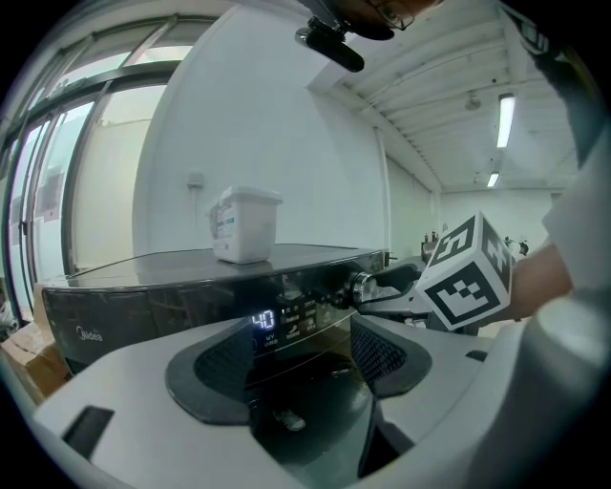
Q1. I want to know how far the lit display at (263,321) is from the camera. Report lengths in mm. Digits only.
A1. 141

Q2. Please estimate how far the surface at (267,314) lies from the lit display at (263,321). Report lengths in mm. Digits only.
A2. 9

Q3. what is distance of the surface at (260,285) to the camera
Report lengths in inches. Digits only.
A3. 5.5

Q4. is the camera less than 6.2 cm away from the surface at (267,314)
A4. Nope

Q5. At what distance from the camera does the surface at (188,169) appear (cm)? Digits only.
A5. 64.6

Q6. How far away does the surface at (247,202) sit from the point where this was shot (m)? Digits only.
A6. 0.165

